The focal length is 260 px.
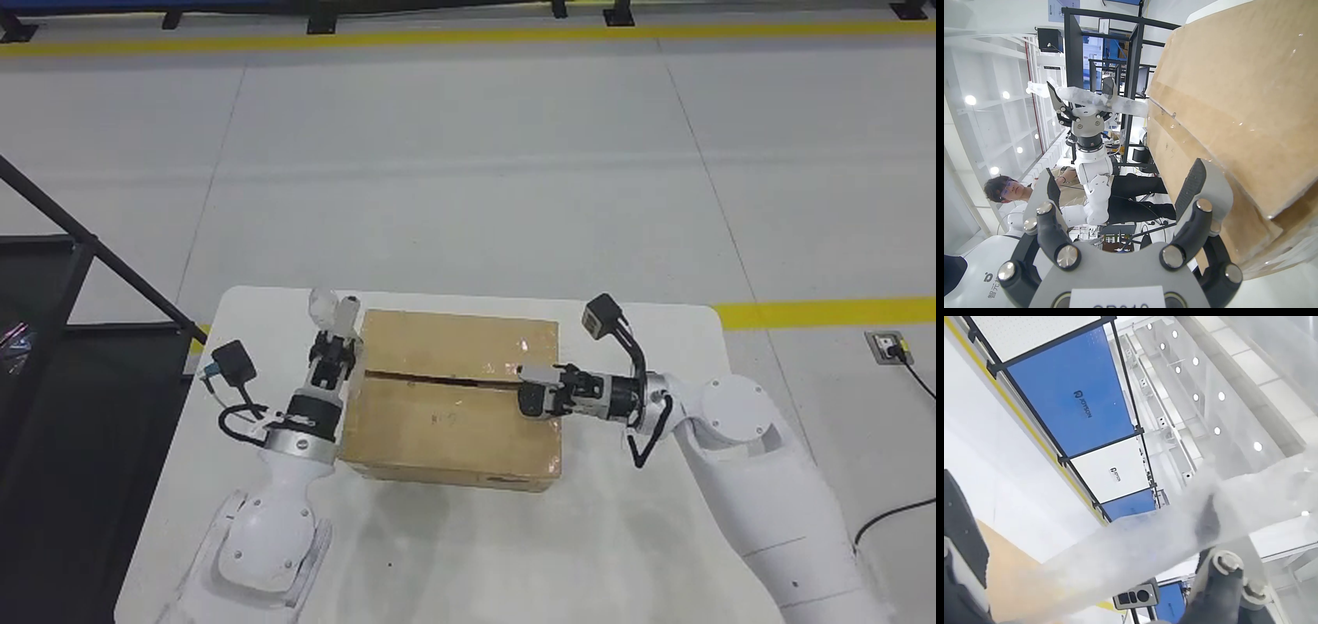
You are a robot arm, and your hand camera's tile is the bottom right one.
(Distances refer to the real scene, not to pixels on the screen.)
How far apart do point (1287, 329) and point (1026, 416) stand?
5.607 meters

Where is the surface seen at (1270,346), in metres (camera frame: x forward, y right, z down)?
(6.199, 3.058, -2.740)

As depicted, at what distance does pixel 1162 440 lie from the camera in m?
7.636

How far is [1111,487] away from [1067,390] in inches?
70.02

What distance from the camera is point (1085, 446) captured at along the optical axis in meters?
3.147

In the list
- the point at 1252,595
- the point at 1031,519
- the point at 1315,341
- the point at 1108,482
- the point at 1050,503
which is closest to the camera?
the point at 1252,595

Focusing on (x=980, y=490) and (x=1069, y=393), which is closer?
(x=980, y=490)

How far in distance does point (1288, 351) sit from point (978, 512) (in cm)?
667.0

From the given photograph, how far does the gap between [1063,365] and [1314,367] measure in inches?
213.68

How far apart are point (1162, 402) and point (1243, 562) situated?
8.101 metres

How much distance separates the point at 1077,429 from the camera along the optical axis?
2907 mm

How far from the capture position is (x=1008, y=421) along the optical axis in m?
2.127

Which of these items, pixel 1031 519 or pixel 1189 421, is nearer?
pixel 1031 519

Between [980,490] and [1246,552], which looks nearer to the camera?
[1246,552]

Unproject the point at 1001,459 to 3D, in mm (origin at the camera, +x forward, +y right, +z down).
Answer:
(1824, -983, -82)

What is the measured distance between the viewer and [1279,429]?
6237mm

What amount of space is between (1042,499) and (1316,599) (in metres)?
6.949

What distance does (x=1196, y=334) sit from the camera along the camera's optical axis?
725.1cm

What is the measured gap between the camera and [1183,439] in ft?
26.146

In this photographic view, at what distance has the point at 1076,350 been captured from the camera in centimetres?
221.3

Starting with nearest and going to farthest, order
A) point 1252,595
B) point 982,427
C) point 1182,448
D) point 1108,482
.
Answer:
point 1252,595 → point 982,427 → point 1108,482 → point 1182,448

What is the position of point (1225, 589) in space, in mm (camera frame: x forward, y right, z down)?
(80, 28, 36)

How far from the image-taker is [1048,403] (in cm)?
252.0
